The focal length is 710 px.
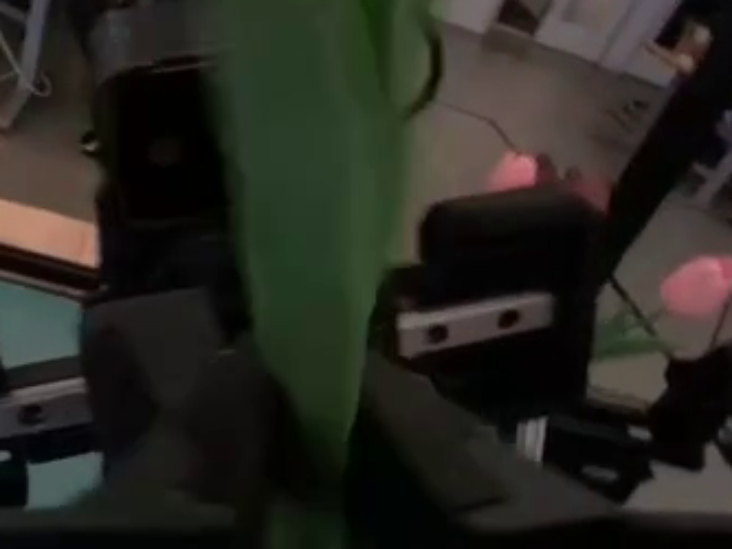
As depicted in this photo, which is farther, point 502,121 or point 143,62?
point 502,121

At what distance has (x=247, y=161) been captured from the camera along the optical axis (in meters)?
0.083

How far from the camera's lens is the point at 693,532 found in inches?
1.54

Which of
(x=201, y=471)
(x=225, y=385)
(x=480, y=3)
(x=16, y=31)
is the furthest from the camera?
(x=480, y=3)

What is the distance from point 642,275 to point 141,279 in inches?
158.90

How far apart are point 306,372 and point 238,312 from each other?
7.7 cm

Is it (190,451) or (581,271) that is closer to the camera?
(190,451)

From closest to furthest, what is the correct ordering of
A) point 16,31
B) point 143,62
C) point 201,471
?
1. point 201,471
2. point 143,62
3. point 16,31

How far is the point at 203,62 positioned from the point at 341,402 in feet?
0.326

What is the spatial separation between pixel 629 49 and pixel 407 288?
241.93 inches

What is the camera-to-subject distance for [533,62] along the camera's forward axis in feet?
18.832

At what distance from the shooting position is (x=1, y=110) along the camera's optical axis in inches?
107.45

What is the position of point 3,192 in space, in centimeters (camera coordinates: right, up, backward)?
(-125.4, 28.4, -228.8)

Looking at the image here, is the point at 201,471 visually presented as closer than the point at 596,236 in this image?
Yes

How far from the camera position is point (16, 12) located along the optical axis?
3.139 m

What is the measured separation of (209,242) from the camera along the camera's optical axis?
0.575 feet

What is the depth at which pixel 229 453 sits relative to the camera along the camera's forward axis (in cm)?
6.8

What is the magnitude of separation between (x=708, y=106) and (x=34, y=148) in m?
2.551

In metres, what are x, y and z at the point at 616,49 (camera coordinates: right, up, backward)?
(1.872, 1.722, -5.749)

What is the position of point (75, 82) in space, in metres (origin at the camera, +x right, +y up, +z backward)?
(-1.410, 0.939, -3.259)

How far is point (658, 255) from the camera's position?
4.246m

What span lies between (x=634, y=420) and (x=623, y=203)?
0.346 metres

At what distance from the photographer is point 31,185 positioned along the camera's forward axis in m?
2.397
